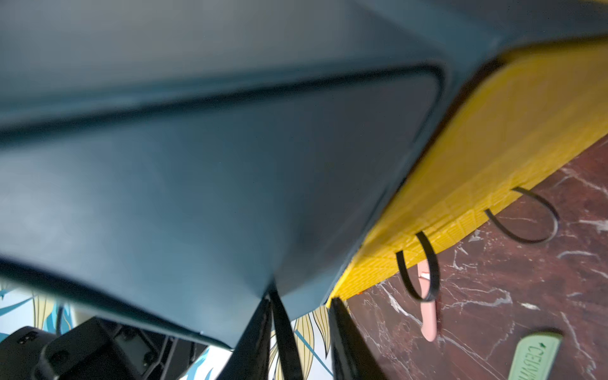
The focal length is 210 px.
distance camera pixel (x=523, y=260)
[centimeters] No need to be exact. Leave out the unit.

17

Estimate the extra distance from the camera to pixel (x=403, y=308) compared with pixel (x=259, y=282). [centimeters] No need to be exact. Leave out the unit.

25

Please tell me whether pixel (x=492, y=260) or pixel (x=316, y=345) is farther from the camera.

pixel (x=316, y=345)

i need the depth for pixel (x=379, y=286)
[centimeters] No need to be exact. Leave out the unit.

38

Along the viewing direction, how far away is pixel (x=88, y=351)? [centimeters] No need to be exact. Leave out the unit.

13

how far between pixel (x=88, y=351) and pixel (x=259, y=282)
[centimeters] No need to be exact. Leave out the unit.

14

